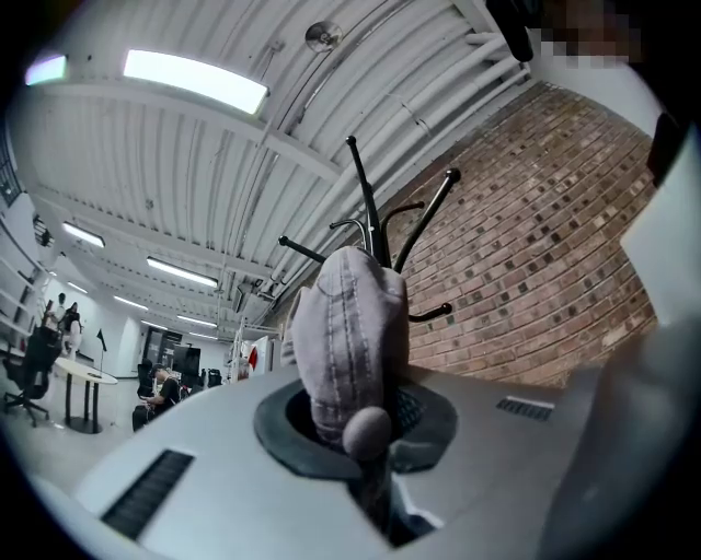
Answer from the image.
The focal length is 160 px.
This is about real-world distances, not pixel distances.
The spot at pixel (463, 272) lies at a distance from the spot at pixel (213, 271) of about 11.1 feet.
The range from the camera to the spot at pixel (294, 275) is 7.4 feet.
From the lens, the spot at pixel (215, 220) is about 5.6 feet away.
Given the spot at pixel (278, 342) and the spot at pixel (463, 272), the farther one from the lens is the spot at pixel (278, 342).
